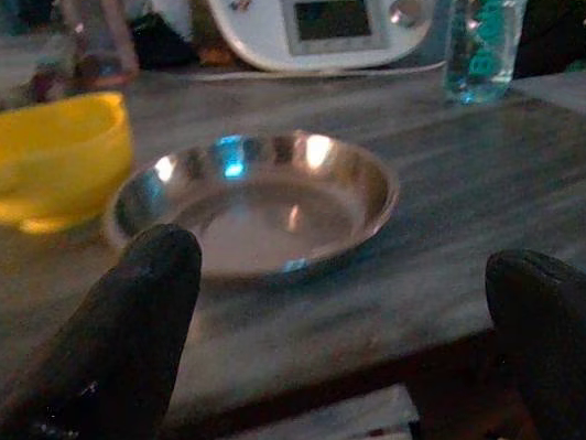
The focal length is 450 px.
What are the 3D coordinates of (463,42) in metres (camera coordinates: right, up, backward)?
(0.162, 0.169, -0.422)

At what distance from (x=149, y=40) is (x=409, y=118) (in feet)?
1.276

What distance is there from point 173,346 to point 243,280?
11.1cm

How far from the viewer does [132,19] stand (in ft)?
1.986

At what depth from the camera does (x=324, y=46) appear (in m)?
0.523

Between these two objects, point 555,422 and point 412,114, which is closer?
point 555,422

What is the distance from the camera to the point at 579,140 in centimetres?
34.8

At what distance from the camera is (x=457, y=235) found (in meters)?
0.247

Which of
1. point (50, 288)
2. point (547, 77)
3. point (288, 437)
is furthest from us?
point (288, 437)

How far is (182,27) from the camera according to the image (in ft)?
2.124

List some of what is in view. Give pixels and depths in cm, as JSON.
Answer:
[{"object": "steel bowl", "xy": [253, 201], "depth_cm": 28.9}, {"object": "worktop", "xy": [487, 175], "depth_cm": 30.6}]

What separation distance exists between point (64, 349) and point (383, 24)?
1.810 feet

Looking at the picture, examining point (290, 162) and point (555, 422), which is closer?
point (555, 422)

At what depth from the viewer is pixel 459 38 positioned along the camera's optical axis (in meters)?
0.423

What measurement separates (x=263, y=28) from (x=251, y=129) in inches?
6.80

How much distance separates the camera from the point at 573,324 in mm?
68

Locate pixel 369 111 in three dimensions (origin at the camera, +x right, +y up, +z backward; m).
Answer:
(0.075, 0.105, -0.436)

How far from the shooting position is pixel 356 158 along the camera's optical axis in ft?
0.930
